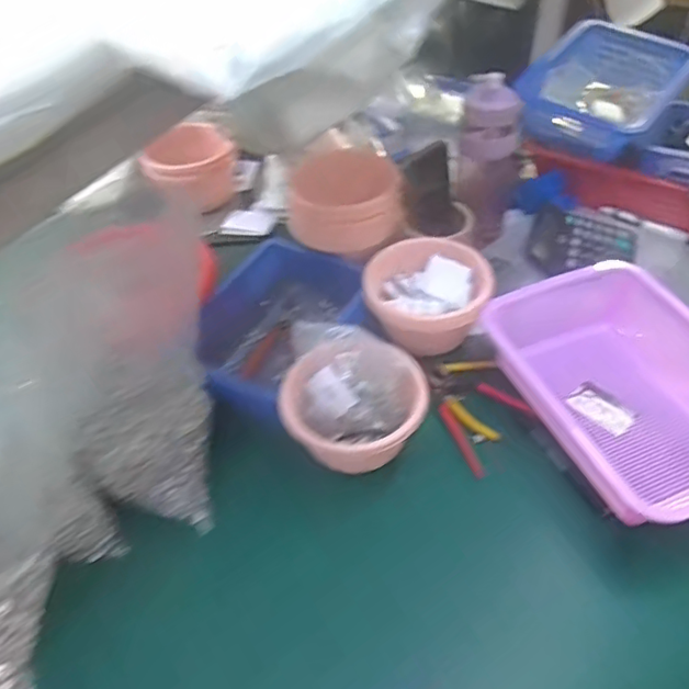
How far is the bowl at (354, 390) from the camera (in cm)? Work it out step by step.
Endpoints: (401, 349), (316, 460)
Real size ≈ 15.2 cm
Size in pixels = √((401 - 316)² + (460 - 349)²) = 140 px
Focal length ≈ 620 px
Distance from the camera = focal length · real size / size in pixels = 620 · 15.2 / 140 = 67.3 cm
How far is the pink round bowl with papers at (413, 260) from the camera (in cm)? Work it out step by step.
Endpoints: (362, 290), (495, 290)
Real size ≈ 17.0 cm
Size in pixels = 495 - 362 = 133 px
Distance from the camera = focal length · real size / size in pixels = 620 · 17.0 / 133 = 79.2 cm
